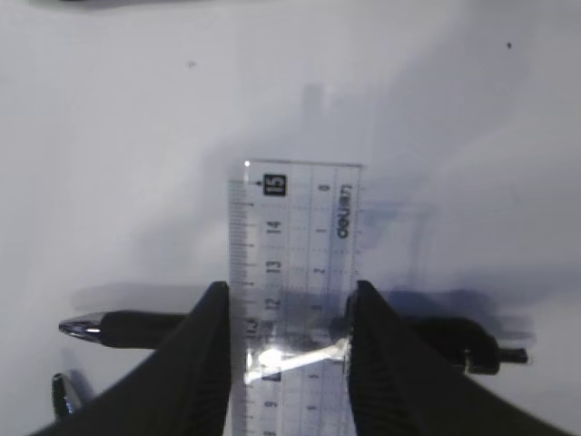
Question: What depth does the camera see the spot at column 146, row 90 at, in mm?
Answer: The depth is 132 mm.

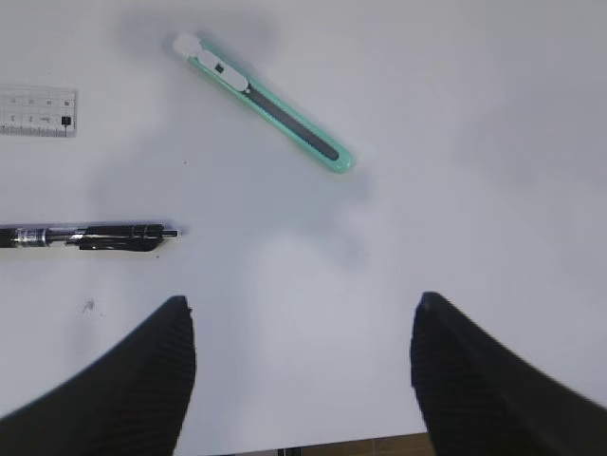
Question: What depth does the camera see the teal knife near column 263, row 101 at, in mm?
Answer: The depth is 279 mm.

